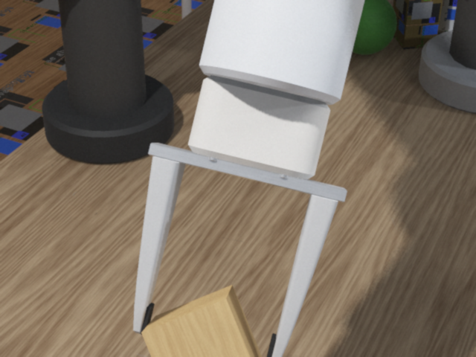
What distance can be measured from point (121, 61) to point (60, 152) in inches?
4.13

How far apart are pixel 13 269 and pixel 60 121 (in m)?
0.166

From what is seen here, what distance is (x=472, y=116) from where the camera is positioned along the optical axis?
897mm

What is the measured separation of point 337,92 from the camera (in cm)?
41.9

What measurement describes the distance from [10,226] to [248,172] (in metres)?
0.376

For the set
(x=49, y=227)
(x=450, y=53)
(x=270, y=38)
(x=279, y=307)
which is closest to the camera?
(x=270, y=38)

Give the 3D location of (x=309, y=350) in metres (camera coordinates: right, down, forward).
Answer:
(0.050, 0.120, 0.635)

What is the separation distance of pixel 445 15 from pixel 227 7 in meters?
0.670

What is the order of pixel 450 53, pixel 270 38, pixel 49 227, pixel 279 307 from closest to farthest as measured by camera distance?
pixel 270 38 → pixel 279 307 → pixel 49 227 → pixel 450 53

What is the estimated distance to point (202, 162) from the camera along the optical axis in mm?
427

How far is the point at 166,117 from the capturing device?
834 mm

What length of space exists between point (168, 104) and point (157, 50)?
0.594ft

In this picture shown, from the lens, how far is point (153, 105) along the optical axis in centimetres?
84.0

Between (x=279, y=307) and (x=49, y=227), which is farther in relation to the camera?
(x=49, y=227)

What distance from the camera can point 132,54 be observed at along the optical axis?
2.621 ft

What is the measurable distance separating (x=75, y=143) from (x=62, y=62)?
6.132 ft

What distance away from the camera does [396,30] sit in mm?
1026

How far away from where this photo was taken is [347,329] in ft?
2.143

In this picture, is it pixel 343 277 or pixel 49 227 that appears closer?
pixel 343 277

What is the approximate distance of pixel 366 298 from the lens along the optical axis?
680mm

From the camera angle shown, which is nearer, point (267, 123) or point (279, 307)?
point (267, 123)

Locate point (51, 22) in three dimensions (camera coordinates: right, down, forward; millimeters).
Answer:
(-580, -485, 2836)

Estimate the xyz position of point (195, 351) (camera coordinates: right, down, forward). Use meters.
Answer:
(-0.019, 0.080, 0.419)
